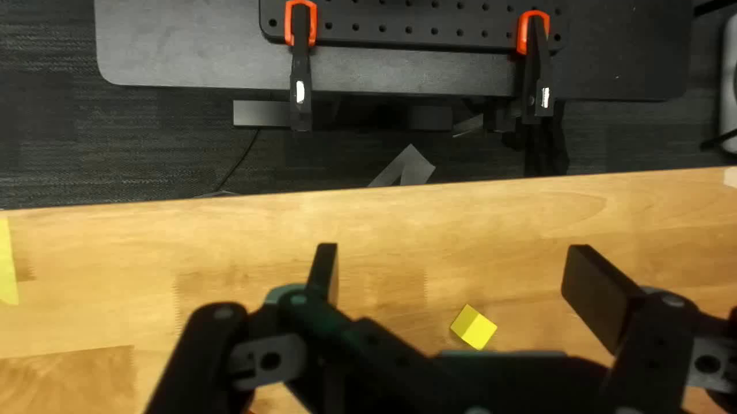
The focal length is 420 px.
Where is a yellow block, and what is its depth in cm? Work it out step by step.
Location: (474, 327)
Edges: (456, 316), (489, 340)
Size in the image = sqrt((489 - 456)^2 + (340 - 316)^2) = 41 px
Physical size: about 4.3 cm
Depth = focal length * physical size / size in the image = 420 * 4.3 / 41 = 44.0 cm
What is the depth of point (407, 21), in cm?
48.6
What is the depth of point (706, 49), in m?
1.482
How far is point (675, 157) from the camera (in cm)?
149.5
